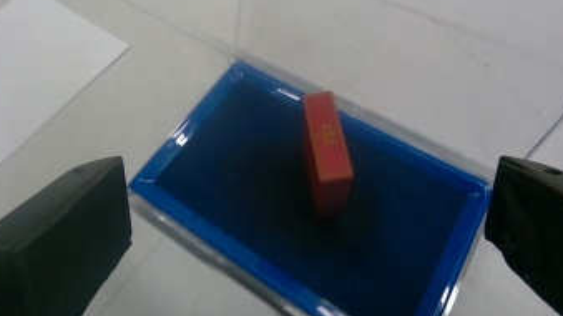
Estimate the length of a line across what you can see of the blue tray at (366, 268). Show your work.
True size ≈ 13.1 cm
Edges: (170, 138), (455, 281)
Apparent size = √((455 - 170)² + (281 - 138)²) = 319 px
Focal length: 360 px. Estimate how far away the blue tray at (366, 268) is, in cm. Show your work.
Depth = focal length · true size / apparent size = 360 · 13.1 / 319 = 14.8 cm
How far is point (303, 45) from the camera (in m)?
0.207
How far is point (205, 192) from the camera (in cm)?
15.5
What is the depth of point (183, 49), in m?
0.214
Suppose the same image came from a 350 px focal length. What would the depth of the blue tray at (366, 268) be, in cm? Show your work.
Depth = focal length · true size / apparent size = 350 · 13.1 / 319 = 14.4 cm
